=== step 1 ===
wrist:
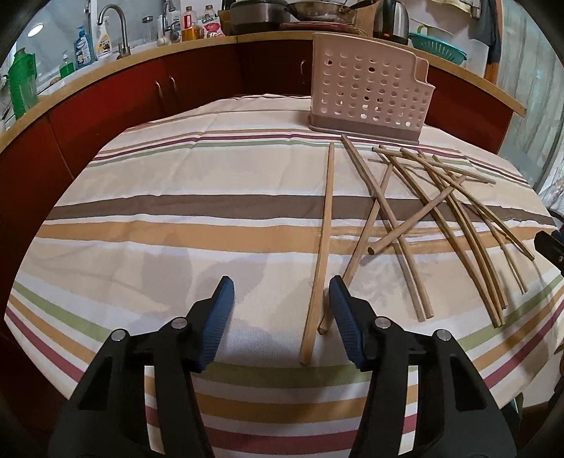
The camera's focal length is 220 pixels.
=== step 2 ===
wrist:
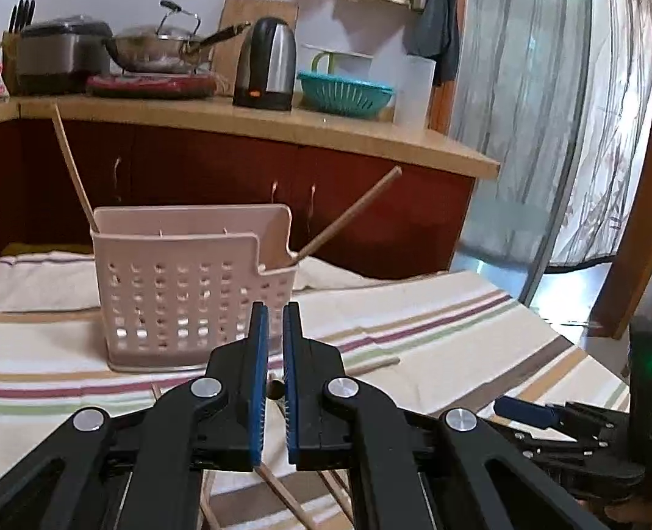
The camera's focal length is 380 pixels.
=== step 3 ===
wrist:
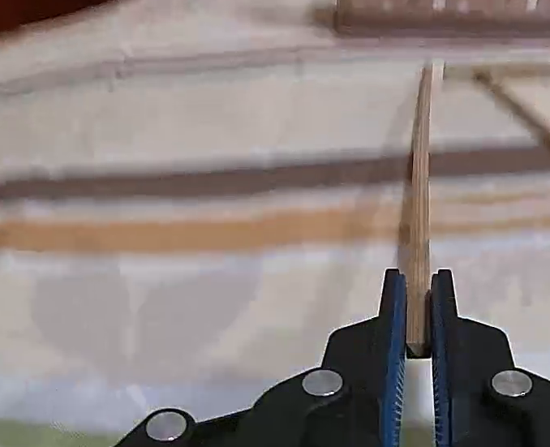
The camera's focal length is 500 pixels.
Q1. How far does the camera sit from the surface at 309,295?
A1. around 180 millimetres

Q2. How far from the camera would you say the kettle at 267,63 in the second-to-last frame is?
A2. around 755 millimetres

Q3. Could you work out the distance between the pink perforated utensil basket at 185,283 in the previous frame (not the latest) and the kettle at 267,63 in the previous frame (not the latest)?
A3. around 658 millimetres

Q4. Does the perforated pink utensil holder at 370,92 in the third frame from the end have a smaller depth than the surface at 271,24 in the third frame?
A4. yes

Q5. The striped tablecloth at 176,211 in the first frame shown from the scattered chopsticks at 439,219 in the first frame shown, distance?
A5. around 246 millimetres

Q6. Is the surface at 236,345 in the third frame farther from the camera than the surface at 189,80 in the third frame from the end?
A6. no

